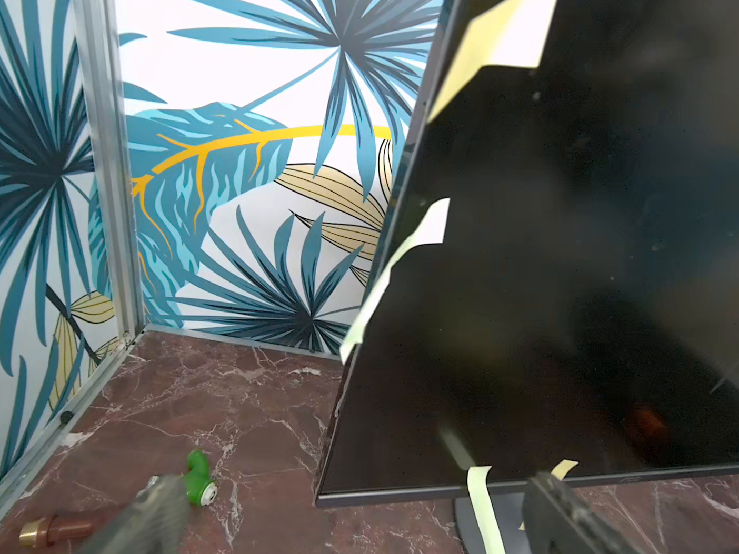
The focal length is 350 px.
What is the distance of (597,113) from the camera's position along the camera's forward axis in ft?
0.457

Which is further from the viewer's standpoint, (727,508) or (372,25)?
(727,508)

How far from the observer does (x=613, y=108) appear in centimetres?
14.0

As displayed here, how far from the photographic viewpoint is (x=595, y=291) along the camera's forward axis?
193mm

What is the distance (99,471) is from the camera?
1.286 feet

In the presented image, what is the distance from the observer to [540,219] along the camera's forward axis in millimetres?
160

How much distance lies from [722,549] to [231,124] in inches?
35.56

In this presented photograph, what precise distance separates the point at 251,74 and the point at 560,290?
46.7 cm

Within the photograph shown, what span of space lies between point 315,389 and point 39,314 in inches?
15.00

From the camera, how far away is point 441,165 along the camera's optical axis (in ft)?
0.450

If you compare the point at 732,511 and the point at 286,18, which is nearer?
the point at 286,18

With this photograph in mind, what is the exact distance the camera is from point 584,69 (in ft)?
0.426

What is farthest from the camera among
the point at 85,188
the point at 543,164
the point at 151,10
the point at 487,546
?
the point at 85,188

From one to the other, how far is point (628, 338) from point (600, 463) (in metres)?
0.160

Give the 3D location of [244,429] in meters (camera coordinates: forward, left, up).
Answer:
(0.484, 0.177, -0.201)

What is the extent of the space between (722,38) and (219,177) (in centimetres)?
53.5

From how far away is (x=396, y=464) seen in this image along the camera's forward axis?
0.817 ft

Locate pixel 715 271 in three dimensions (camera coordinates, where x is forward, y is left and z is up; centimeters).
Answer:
(20.4, -19.1, 0.3)

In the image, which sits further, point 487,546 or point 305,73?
point 305,73

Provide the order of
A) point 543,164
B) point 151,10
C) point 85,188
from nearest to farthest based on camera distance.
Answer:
point 543,164 < point 151,10 < point 85,188

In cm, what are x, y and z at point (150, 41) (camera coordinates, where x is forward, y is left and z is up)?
(45.1, 28.3, 28.4)

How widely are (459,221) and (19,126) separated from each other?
1.556 feet

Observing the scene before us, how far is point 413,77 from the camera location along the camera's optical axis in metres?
0.491
